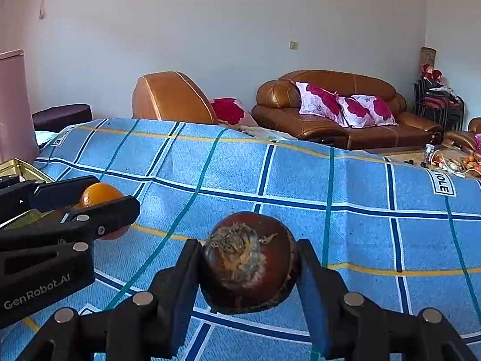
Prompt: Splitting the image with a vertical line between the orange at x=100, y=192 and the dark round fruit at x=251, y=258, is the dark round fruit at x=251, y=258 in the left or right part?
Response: right

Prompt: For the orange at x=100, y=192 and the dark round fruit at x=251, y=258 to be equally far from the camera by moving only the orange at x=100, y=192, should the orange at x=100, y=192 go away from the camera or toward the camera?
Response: toward the camera

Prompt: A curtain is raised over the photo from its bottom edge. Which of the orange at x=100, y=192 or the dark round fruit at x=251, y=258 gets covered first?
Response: the dark round fruit

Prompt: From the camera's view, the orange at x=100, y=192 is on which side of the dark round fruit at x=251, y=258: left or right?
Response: left

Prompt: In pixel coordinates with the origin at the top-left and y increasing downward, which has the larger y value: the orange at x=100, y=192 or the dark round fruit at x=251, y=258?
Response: the dark round fruit

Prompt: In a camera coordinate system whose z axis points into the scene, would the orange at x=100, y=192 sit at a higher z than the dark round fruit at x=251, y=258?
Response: yes

